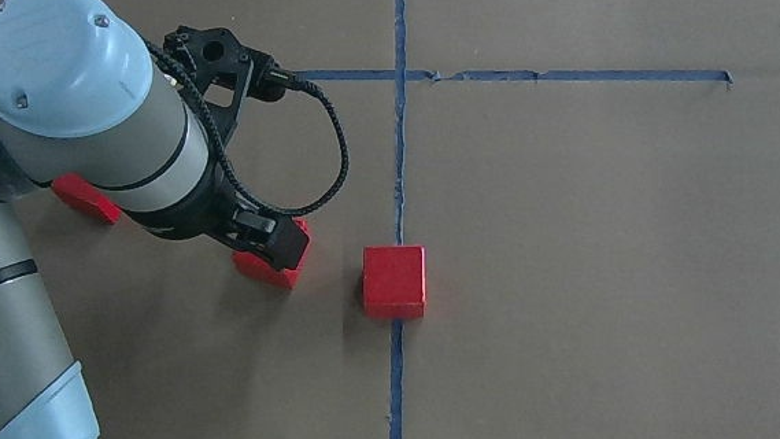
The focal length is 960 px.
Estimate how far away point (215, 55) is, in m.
0.634
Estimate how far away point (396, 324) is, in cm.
81.7
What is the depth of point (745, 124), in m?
0.886
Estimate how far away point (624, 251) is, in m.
0.837
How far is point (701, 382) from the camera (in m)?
0.799
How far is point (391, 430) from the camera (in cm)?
78.3
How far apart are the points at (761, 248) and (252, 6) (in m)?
0.522
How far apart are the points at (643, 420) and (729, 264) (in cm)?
15.9
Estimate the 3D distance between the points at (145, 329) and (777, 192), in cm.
56.6
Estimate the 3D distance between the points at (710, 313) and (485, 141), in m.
0.246
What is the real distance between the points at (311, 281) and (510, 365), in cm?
18.3
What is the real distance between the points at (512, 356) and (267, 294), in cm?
21.5
